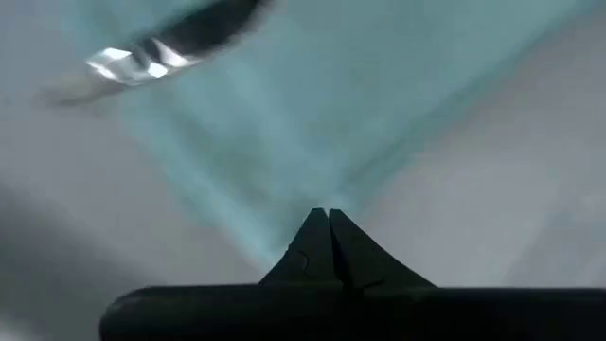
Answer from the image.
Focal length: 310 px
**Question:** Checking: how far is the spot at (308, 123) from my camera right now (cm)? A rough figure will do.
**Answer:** 14 cm.

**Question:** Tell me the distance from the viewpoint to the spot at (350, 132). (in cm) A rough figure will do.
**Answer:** 14 cm.

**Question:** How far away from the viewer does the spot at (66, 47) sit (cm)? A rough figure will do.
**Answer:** 12 cm.

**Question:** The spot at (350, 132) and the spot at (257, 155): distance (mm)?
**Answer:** 43 mm.

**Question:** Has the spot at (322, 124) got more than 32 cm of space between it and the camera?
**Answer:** No.

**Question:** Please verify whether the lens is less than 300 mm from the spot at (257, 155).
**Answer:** Yes.

